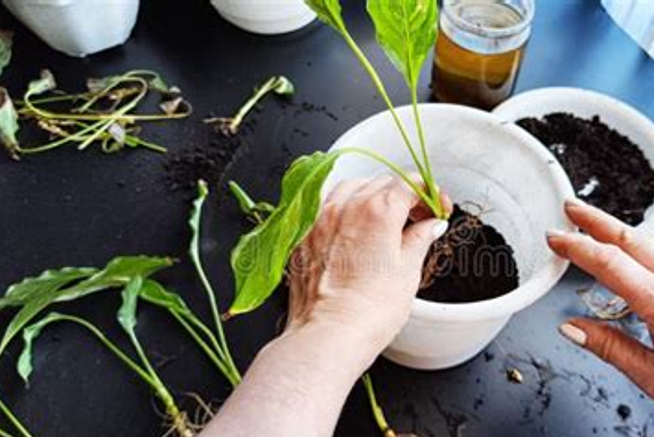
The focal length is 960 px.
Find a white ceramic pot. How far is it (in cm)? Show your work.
Location: (487, 185)
Edge pixels: (461, 106), (483, 347)
Size in the image = √((483 - 461)² + (347 - 106)²) = 242 px
True size ≈ 16.8 cm
Depth = focal length · true size / size in the image = 960 · 16.8 / 242 = 66.6 cm
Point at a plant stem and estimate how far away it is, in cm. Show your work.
Location: (205, 279)
Edge pixels: (199, 181), (233, 371)
Size in the image = √((233 - 199)² + (371 - 181)²) = 193 px
True size ≈ 14.4 cm
Depth = focal length · true size / size in the image = 960 · 14.4 / 193 = 71.6 cm
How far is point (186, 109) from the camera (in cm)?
81.5
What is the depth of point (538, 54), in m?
0.874
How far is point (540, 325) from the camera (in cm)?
71.5
